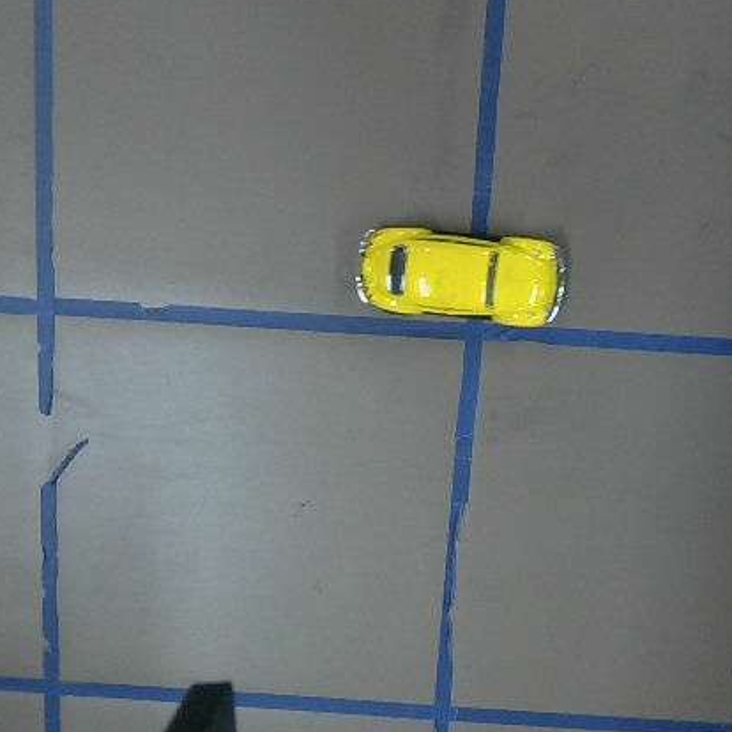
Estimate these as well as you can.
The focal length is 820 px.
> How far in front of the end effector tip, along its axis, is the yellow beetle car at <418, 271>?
roughly 0.298 m
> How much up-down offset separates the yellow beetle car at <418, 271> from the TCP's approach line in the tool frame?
up by 0.095 m
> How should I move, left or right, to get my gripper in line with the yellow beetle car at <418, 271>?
left
